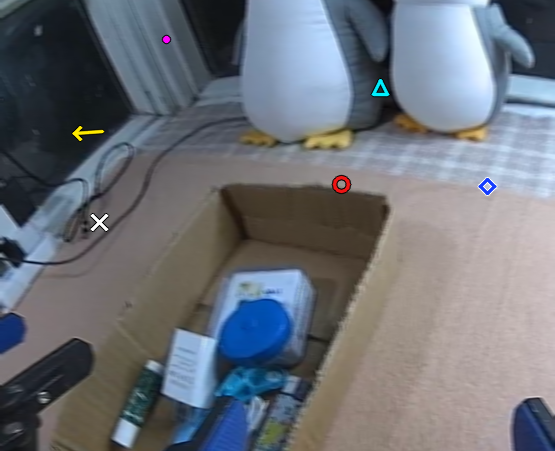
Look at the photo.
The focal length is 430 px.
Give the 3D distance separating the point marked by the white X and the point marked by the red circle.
around 35.1 cm
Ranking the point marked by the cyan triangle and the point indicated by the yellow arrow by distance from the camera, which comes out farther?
the point indicated by the yellow arrow
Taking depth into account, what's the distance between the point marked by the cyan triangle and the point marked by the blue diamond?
around 18.5 cm
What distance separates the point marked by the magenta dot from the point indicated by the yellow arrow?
around 22.1 cm
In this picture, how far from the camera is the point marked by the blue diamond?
around 35.7 cm
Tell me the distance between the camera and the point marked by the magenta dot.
around 68.7 cm
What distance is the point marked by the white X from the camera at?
around 57.3 cm
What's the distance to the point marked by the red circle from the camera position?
around 43.2 cm
